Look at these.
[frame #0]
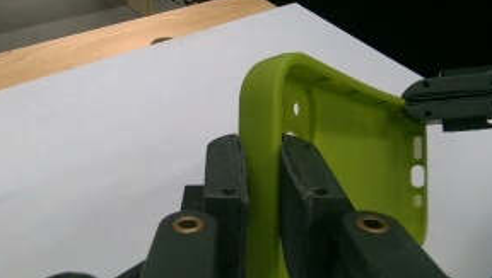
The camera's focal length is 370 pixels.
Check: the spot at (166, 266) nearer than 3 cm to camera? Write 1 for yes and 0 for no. 0
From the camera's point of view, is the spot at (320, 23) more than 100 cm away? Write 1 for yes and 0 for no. 0
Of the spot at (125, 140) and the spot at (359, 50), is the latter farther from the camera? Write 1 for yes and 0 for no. 1
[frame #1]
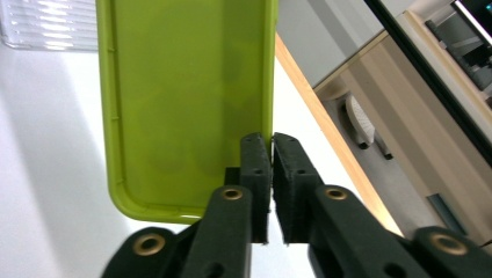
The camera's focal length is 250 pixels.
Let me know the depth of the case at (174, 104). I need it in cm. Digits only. 12.4
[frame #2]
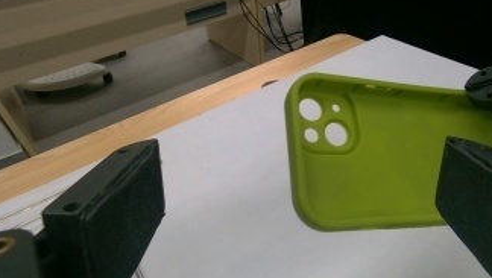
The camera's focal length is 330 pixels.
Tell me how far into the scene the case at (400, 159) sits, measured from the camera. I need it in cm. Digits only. 16.5
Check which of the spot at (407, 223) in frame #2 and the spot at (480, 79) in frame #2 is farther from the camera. spot at (480, 79) in frame #2
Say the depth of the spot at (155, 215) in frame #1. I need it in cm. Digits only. 12.5
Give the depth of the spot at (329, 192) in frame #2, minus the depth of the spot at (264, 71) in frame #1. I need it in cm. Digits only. 4.4
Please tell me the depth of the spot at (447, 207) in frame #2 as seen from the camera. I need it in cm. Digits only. 8.8
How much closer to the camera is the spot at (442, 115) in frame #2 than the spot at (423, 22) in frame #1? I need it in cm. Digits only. 104.0
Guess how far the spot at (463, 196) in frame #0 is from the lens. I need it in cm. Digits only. 38.5
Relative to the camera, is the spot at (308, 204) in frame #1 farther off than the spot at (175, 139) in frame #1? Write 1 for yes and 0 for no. 0
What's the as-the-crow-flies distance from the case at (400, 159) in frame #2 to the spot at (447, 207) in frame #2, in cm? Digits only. 8.1
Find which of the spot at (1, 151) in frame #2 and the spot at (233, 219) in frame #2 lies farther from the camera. spot at (1, 151) in frame #2
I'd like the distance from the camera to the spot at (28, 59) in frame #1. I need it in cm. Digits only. 21.5
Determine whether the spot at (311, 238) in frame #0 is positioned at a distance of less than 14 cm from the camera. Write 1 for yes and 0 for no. 1
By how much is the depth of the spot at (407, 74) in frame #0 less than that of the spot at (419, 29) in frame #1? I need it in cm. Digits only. 58.4
